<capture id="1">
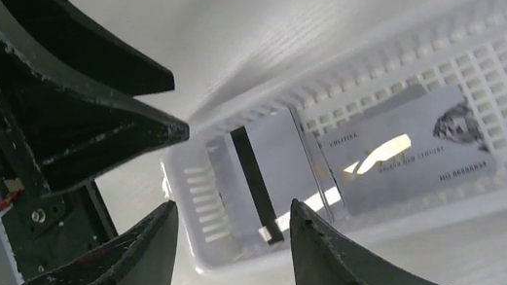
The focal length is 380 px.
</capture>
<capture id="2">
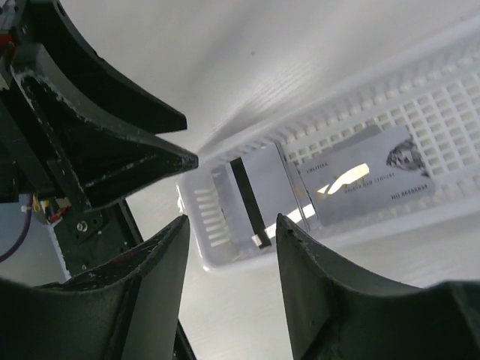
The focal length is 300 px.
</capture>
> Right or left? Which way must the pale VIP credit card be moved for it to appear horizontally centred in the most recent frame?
Left
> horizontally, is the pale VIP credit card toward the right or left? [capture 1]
Right
